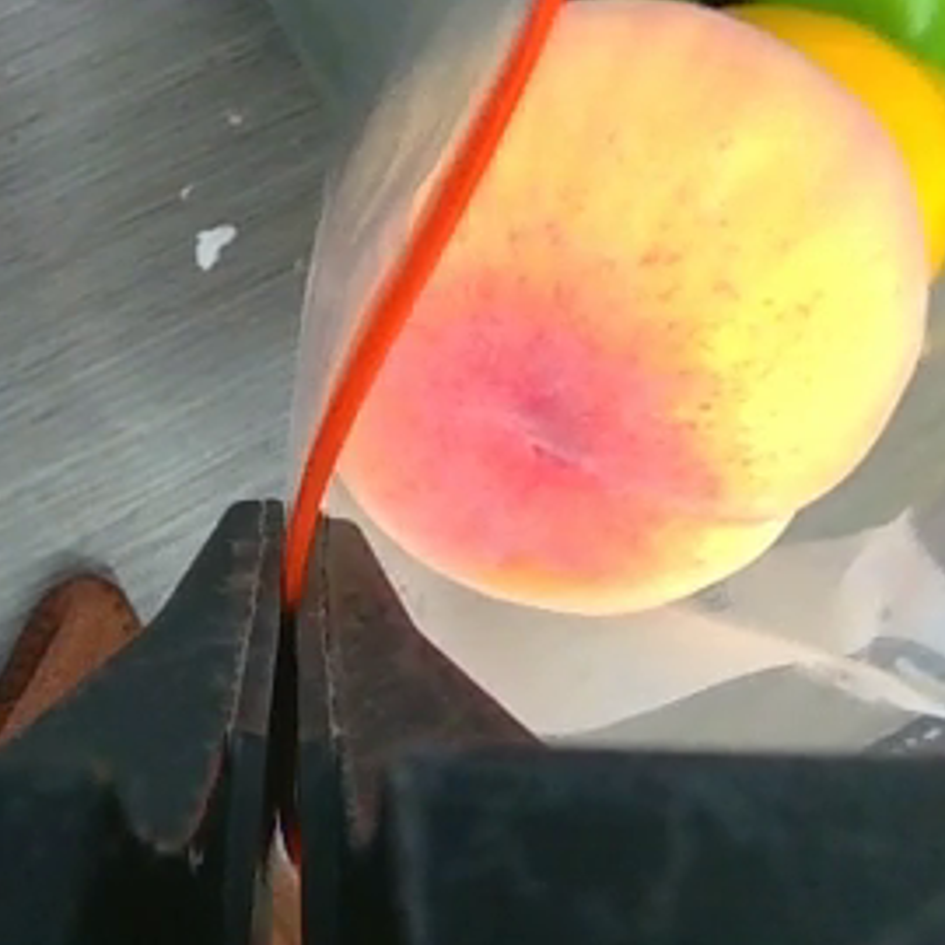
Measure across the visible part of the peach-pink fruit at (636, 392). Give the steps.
Physical size ≈ 7.0 cm
Edges: (531, 603), (803, 58)
Size in the image = √((803 − 531)² + (603 − 58)²) = 609 px
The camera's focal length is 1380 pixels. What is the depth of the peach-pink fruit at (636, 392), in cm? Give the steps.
Distance from the camera = focal length × physical size ÷ size in the image = 1380 × 7.0 ÷ 609 = 15.9 cm
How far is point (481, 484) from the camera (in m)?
0.16
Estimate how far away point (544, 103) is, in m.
0.15
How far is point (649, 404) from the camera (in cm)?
15.1
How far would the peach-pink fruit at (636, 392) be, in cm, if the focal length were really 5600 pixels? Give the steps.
Distance from the camera = focal length × physical size ÷ size in the image = 5600 × 7.0 ÷ 609 = 64.4 cm
